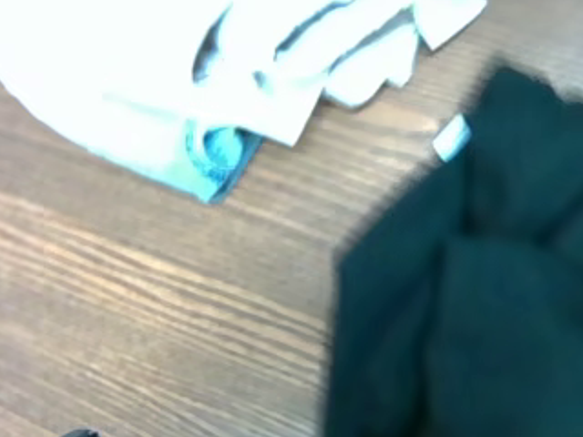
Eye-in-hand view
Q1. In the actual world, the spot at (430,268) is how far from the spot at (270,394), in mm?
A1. Approx. 109 mm

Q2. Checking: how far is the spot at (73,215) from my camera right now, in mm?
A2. Approx. 367 mm

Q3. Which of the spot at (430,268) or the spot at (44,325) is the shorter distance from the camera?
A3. The spot at (430,268)

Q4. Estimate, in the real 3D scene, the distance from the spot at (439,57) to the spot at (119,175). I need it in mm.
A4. Approx. 193 mm

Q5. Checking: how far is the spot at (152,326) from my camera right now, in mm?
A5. Approx. 343 mm

